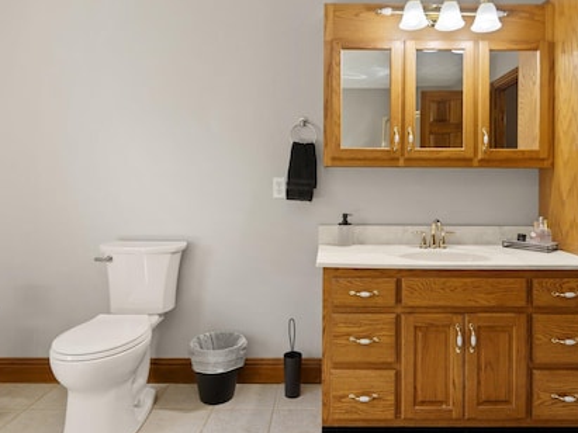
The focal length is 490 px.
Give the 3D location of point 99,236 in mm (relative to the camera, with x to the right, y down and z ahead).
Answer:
(-1065, 109, 2885)

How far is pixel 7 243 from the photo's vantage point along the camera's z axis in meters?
2.93

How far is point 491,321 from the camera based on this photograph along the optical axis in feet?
6.91

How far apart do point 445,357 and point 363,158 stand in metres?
1.04

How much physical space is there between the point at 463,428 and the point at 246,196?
1.59m

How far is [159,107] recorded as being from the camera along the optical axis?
2807 millimetres

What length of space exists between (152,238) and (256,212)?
61 centimetres

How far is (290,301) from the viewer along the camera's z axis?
2.84 metres

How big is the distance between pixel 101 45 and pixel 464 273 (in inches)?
90.1

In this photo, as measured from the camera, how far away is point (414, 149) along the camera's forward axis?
98.2 inches

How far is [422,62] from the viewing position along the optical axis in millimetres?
2475

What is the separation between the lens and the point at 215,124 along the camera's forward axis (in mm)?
2793

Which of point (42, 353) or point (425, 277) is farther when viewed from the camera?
point (42, 353)

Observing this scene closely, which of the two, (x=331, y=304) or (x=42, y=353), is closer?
(x=331, y=304)

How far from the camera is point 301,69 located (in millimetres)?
2736

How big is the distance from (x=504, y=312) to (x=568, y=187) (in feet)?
2.46

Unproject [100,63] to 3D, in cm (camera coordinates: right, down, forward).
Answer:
(-106, -86, 281)

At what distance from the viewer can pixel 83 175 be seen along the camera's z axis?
287 centimetres

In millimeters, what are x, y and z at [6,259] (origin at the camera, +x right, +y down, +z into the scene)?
(-1589, 235, 2935)

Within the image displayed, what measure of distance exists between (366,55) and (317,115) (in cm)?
44

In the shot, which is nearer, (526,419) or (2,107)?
(526,419)
